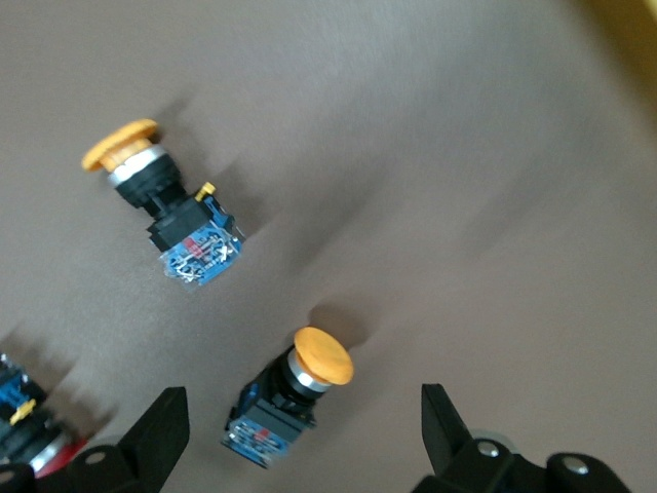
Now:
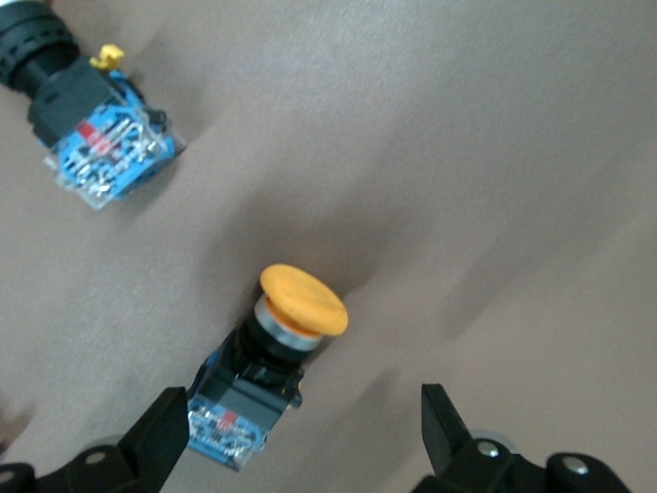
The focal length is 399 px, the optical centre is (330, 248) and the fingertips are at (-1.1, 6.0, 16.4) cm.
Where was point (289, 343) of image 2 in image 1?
[310, 386]
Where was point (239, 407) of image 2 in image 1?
[272, 426]
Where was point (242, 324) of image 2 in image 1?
[278, 363]
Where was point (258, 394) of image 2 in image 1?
[285, 418]
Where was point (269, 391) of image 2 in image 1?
[293, 417]
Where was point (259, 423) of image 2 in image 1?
[284, 438]
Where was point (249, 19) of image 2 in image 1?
[303, 151]
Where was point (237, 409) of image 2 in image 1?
[270, 427]
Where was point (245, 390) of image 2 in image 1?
[277, 415]
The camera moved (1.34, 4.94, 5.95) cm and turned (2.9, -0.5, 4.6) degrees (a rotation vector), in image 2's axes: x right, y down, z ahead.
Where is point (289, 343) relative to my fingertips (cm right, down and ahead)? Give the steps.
Match in image 1: (310, 386)
Lens distortion: small
Corrected for the turn = (310, 386) rotated by (-2.9, 0.5, -4.6) degrees = (325, 410)
Parallax in y = 410 - 343 = 67 px
Pixels from centre = 410 - 248 = 162 px
Depth = (focal length × move down - pixels from centre × move ahead) / parallax = (399 × 4.94 - 162 × 5.95) / 67 = (1971.06 - 963.9) / 67 = 1007.16 / 67 = 15.0 cm
Right of the camera = (x - centre x) × depth / focal length = (289 - 330) × 15.0 / 399 = -1.5 cm
Down from the camera = (y - centre y) × depth / focal length = (343 - 248) × 15.0 / 399 = 3.6 cm
From the fingertips = (right, down, depth) - fingertips = (-1.5, 3.6, 15.0) - (-1.1, 6.0, 16.4) = (-0.4, -2.4, -1.4) cm
Between the fingers? no
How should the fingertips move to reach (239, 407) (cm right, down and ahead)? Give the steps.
Match in image 1: (272, 426)
Lens distortion: small
Corrected for the turn = (272, 426) rotated by (-2.9, 0.5, -4.6) degrees = (290, 455)
Parallax in x = 290 - 239 = 51 px
Pixels from centre = 290 - 330 = -40 px
Depth = (focal length × move right - pixels from centre × move ahead) / parallax = (399 × 1.34 - (-40) × 5.95) / 51 = (534.66 - (-238)) / 51 = 772.66 / 51 = 15.2 cm
Right of the camera = (x - centre x) × depth / focal length = (239 - 330) × 15.2 / 399 = -3.5 cm
Down from the camera = (y - centre y) × depth / focal length = (407 - 248) × 15.2 / 399 = 6.1 cm
From the fingertips = (right, down, depth) - fingertips = (-3.5, 6.1, 15.2) - (-1.1, 6.0, 16.4) = (-2.4, 0.1, -1.2) cm
Between the fingers? maybe
